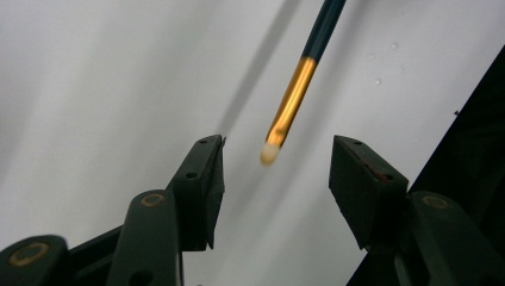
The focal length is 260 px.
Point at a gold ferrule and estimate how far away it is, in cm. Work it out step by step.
Pixel: (307, 64)
Endpoints: (273, 145), (310, 57)
Span in pixels = √((310 − 273)² + (145 − 57)²) = 95 px
Real span ≈ 5.5 cm
Depth = focal length × real span ÷ span in pixels = 260 × 5.5 ÷ 95 = 15.1 cm
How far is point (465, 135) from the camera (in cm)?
18.1
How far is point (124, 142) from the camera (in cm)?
16.0
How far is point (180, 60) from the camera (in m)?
0.154
